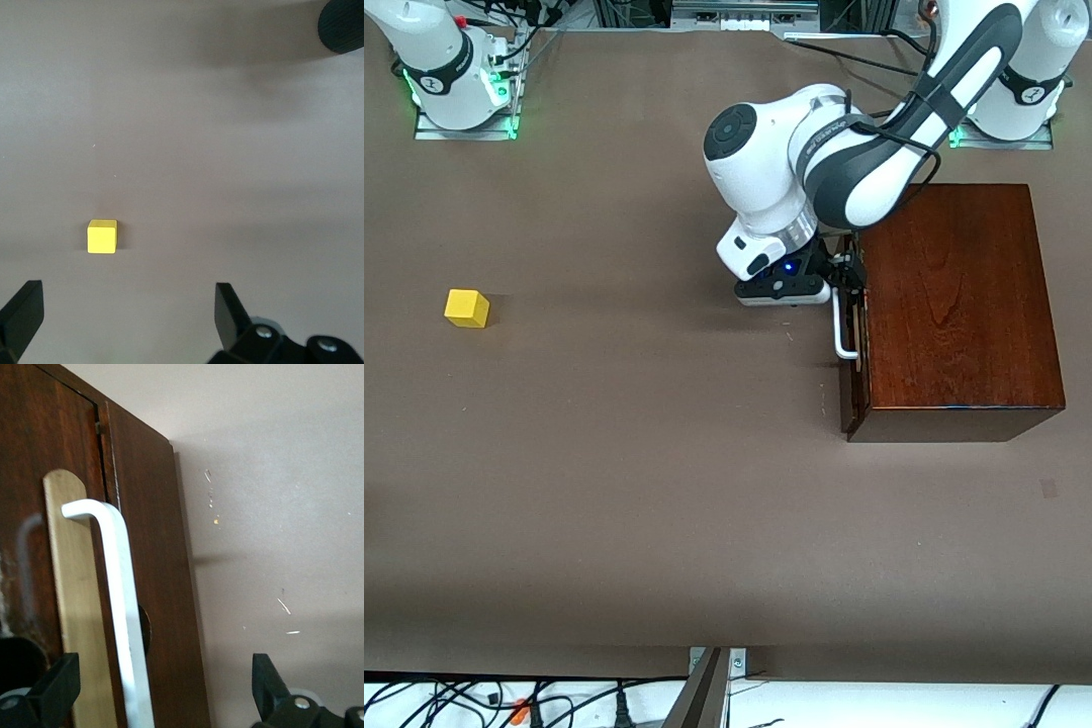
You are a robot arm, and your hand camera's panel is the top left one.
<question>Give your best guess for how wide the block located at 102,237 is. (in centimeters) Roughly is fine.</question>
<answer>~5 cm</answer>
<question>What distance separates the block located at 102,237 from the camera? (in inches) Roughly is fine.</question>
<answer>~21 in</answer>
